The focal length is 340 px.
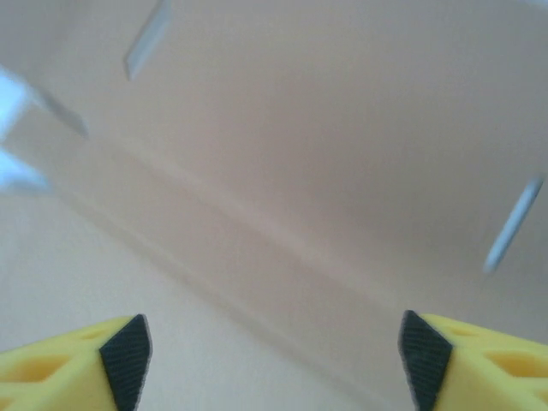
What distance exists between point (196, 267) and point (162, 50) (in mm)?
160

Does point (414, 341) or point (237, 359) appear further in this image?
point (237, 359)

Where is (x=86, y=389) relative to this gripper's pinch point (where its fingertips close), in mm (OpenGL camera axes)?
(-37, 0, 28)

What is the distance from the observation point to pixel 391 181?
20.6cm

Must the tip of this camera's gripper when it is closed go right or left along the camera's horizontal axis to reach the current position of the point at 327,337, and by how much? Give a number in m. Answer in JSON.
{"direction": "right", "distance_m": 0.032}

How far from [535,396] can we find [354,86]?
19.8 centimetres

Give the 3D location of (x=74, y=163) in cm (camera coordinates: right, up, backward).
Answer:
(-14.2, 3.1, -24.2)

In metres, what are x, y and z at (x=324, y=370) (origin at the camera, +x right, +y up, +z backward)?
(0.032, -0.095, -0.195)

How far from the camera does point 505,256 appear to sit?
0.190 meters

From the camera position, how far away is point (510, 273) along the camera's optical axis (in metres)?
0.188

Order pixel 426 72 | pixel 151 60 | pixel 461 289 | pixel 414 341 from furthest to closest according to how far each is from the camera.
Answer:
pixel 151 60, pixel 426 72, pixel 461 289, pixel 414 341

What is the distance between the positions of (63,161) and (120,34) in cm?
10.5

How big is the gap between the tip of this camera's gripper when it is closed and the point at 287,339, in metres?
0.117

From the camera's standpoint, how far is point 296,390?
7.71 inches

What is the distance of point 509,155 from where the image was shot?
7.77 inches

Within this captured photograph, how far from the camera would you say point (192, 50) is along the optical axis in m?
0.242

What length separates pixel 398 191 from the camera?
204 mm

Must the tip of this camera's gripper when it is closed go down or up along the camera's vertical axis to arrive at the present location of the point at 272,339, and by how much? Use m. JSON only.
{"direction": "down", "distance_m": 0.045}

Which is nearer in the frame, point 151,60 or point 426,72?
point 426,72

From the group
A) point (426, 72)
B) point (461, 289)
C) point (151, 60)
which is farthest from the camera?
point (151, 60)

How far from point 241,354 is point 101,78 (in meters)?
0.221

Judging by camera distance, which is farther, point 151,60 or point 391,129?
point 151,60

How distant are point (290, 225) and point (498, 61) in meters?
0.164

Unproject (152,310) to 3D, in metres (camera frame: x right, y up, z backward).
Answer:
(-0.076, -0.067, -0.216)

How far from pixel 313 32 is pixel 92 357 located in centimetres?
22.9

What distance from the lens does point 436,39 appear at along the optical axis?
0.704 feet

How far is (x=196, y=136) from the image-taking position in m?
0.231
